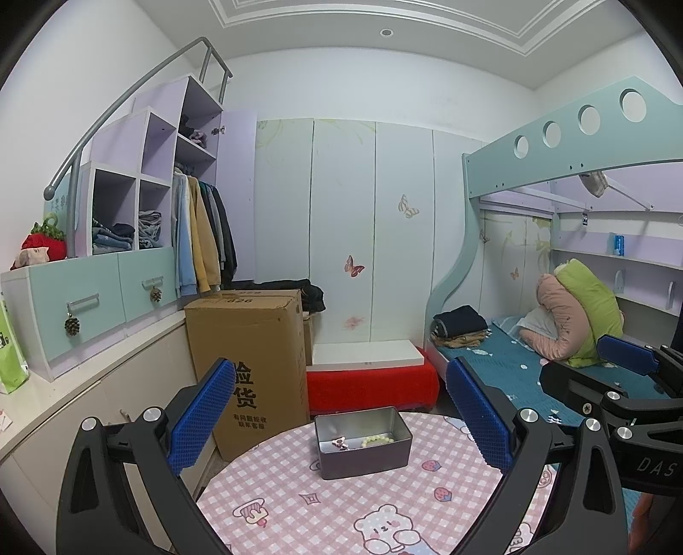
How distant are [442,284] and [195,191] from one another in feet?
5.151

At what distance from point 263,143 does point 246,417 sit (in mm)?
1589

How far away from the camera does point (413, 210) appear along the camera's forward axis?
5.312 ft

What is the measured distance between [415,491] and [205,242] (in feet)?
4.064

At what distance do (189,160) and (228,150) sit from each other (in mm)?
262

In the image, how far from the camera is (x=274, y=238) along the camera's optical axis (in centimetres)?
160.5

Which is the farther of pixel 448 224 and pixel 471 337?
pixel 448 224

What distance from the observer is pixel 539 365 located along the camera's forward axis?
43.93 inches

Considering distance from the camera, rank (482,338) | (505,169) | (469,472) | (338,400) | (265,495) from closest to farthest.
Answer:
1. (265,495)
2. (469,472)
3. (505,169)
4. (338,400)
5. (482,338)

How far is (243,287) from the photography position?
1542 mm

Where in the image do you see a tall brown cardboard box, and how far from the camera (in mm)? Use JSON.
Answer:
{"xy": [252, 363], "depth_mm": 956}

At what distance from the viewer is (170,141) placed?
2.980ft

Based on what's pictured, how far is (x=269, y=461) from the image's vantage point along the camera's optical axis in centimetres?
36.8

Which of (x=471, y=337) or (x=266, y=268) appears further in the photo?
(x=266, y=268)

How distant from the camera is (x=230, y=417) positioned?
3.278 feet

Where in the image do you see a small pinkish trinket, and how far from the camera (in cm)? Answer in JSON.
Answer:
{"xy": [340, 444], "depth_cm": 41.0}

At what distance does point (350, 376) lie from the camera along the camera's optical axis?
138.0 cm

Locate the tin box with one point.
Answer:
(363,442)

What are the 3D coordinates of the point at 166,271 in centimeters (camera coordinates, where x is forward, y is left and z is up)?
(94.2, 74.8, 6.2)

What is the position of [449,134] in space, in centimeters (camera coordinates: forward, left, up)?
(153.1, -74.9, 106.8)
